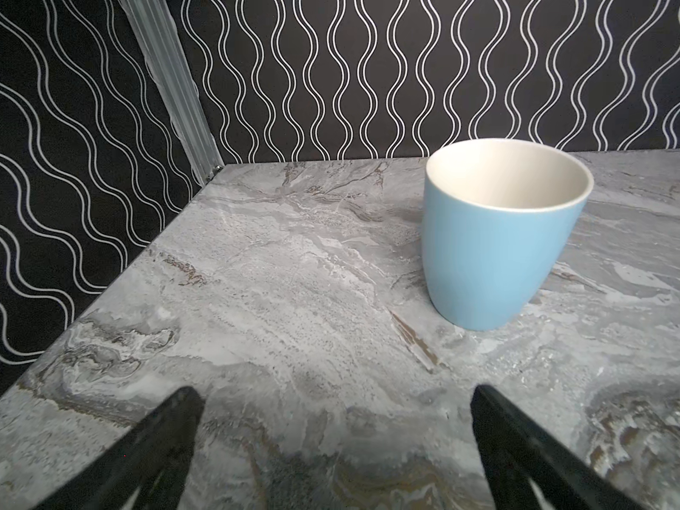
[request] 48 centimeters: is the spot at pixel (44, 389) farther than that from the camera? Reply YES or NO.
[reply] NO
[request] From where the camera stands, is the spot at pixel (1, 152) or the spot at pixel (65, 179) closer?
[reply] The spot at pixel (1, 152)
[request] what's the real distance the spot at pixel (44, 389) to the spot at pixel (289, 256)
Answer in cm.
[reply] About 20.1 centimeters
[request] Estimate how far the spot at pixel (629, 222) lies from the spot at pixel (49, 268) in the physical scene. Answer in cm.
[reply] About 57.5 centimeters
[request] How much deeper does the spot at pixel (573, 86) sit in the image than the spot at pixel (49, 268) (cm)?
[reply] About 8.4 centimeters
